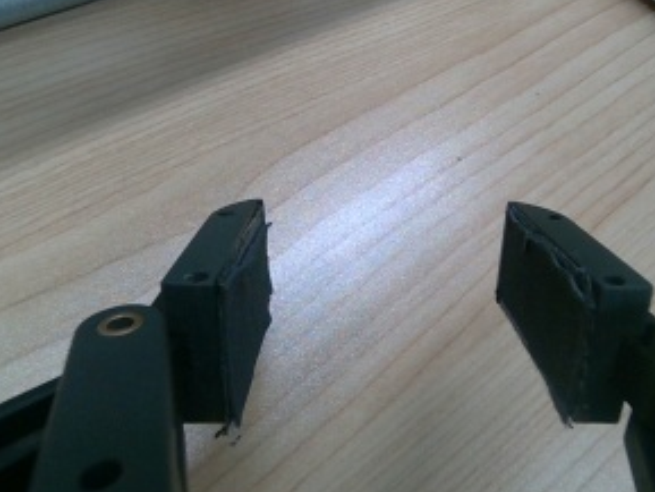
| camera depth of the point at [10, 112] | 14 cm |
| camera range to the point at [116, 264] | 13 cm |
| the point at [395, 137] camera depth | 16 cm |
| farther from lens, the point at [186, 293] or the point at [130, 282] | the point at [130, 282] |
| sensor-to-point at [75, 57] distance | 15 cm |
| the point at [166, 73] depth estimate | 15 cm |
